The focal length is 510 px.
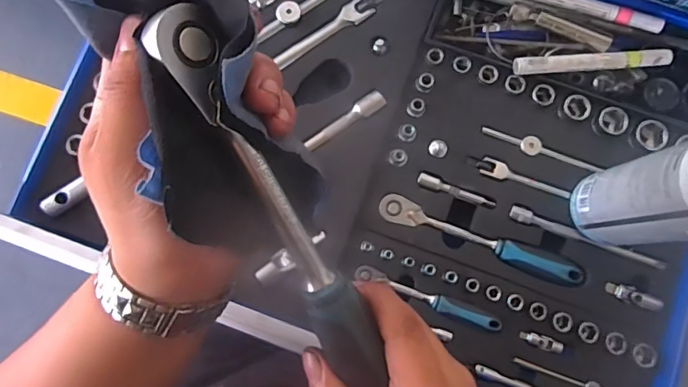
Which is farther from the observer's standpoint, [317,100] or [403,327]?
[317,100]

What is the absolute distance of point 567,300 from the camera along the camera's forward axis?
0.46m

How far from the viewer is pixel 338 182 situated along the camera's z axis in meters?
0.46

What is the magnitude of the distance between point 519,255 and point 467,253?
4.6cm

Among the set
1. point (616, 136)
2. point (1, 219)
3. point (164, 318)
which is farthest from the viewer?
point (616, 136)

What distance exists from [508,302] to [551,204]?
0.321 ft

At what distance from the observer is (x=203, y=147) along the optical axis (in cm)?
21.2

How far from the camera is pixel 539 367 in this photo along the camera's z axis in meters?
0.46

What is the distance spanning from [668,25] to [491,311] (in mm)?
306

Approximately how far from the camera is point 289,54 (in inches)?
18.82

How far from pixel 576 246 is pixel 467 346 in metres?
0.14

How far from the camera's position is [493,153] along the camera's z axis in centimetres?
47.9

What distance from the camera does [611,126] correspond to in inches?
18.81

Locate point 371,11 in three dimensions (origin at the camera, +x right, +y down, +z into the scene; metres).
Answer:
(0.026, -0.178, 0.490)

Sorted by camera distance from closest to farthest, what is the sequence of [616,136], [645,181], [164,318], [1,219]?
[164,318] → [645,181] → [1,219] → [616,136]

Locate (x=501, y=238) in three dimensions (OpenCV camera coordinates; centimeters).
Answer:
(14.2, 4.0, 47.0)

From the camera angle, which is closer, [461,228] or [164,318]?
[164,318]

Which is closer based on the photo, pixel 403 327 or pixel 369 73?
pixel 403 327

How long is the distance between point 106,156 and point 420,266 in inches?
12.39

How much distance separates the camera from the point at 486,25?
19.33 inches

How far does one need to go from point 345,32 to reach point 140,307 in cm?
33.9

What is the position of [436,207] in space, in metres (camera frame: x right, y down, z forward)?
(0.084, 0.012, 0.471)

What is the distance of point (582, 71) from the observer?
0.47 meters
